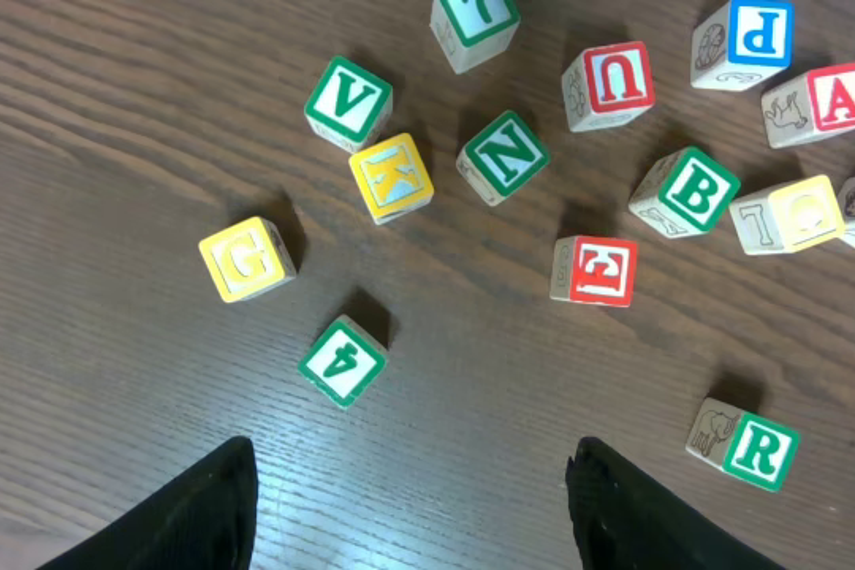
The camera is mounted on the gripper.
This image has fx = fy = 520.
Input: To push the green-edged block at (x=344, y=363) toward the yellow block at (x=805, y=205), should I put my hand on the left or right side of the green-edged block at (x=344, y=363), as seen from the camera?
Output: left
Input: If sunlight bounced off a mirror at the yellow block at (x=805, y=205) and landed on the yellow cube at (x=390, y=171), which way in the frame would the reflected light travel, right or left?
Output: left
